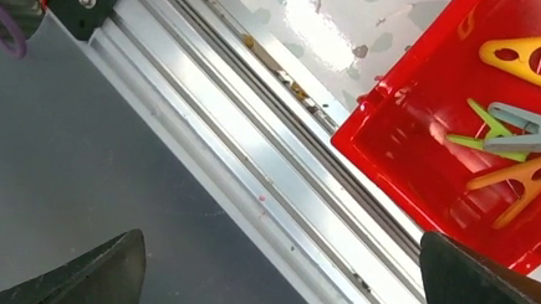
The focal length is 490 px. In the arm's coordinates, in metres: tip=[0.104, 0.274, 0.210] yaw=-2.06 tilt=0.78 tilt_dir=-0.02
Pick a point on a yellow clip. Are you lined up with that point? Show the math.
Yellow clip: pixel (522, 47)
Going straight down, the gripper lands at: (377, 174)
Error right in the picture ≈ 0.065 m
Error up in the picture ≈ 0.067 m
Picture right, in the arm's axes = (cos(yaw), sin(yaw)) = (cos(-2.06), sin(-2.06)) = (-0.470, -0.883)
Picture up, in the arm's axes = (-sin(yaw), cos(yaw)) = (0.883, -0.470)
Move = error right * picture right + error up * picture up = 0.065 * (-0.470, -0.883) + 0.067 * (0.883, -0.470) = (0.029, -0.089) m
Target = tip + move = (0.104, 0.274) + (0.029, -0.089) = (0.133, 0.185) m
Distance to move = sqrt(0.029^2 + (-0.089)^2) = 0.094 m
Lined up (within 0.02 m)? 0.094 >= 0.02, so no
